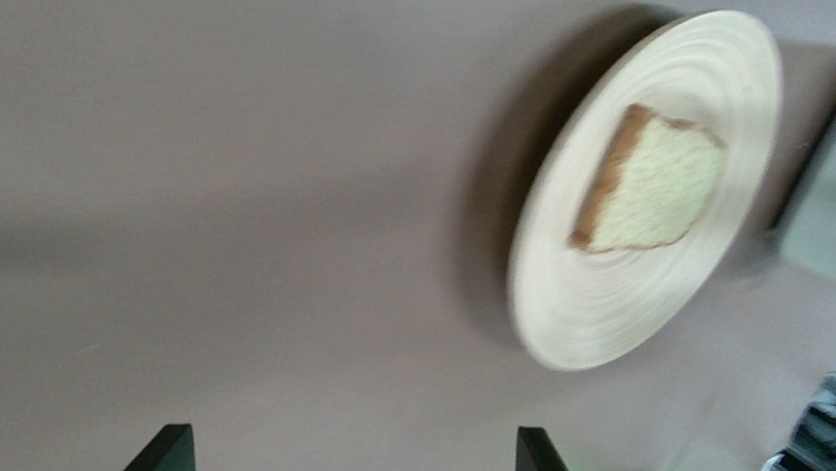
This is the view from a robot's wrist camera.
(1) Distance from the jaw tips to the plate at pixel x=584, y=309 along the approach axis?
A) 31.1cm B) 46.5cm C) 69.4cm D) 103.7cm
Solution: A)
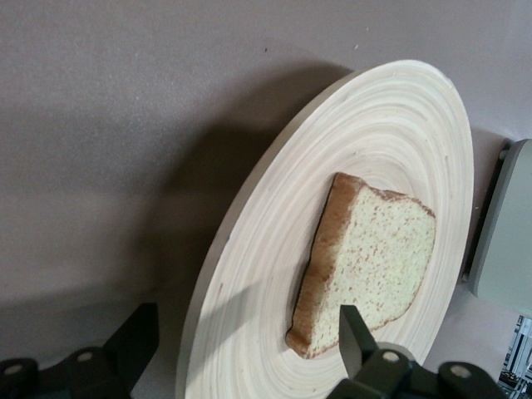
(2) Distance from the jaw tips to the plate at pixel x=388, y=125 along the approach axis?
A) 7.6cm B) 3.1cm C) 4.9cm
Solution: C)
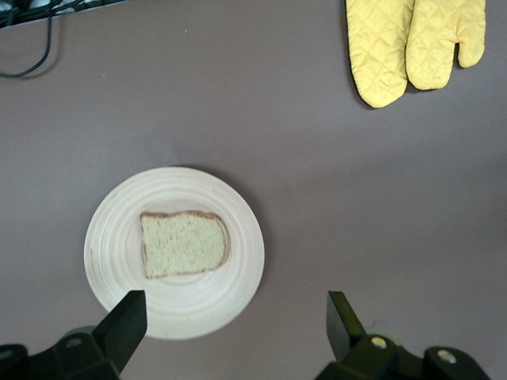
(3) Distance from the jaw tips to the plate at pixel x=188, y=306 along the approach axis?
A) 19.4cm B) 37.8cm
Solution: B)
